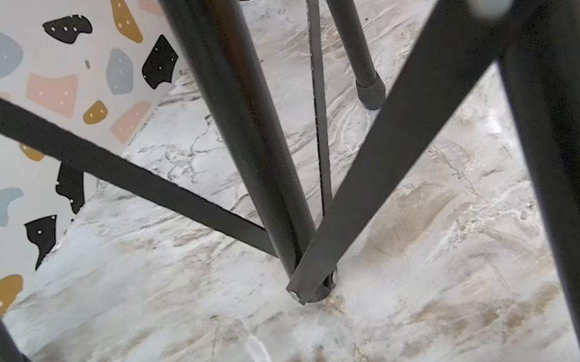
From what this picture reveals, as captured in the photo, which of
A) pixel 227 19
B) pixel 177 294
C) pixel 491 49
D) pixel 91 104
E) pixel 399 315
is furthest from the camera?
pixel 91 104

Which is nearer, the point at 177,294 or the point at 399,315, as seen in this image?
the point at 399,315

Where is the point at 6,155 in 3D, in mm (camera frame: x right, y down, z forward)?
(-189, -13, 326)

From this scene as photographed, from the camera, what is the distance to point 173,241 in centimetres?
26.3

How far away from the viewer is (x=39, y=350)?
23.7cm

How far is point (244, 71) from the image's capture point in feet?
0.38

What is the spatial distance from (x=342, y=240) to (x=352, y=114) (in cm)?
18.1

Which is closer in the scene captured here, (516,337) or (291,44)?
(516,337)

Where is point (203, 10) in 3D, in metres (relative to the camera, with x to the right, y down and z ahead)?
(-0.018, -0.036, 0.106)

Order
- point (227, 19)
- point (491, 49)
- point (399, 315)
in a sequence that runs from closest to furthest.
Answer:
1. point (491, 49)
2. point (227, 19)
3. point (399, 315)

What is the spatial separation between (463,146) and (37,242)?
12.06 inches

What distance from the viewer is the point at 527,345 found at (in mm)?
157

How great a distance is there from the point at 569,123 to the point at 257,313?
0.17 metres

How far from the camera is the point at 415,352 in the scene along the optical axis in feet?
0.56

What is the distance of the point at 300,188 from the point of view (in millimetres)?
150

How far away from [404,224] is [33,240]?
0.888 ft

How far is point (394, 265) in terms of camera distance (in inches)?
8.01

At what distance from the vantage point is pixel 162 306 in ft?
0.76

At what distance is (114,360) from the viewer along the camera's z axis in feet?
0.71

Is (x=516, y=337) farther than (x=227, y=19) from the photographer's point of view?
Yes

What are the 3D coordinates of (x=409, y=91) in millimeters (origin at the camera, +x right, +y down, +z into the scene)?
(21, -14, 73)

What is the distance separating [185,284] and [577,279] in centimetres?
20.1

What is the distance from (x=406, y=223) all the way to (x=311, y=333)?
2.94 inches
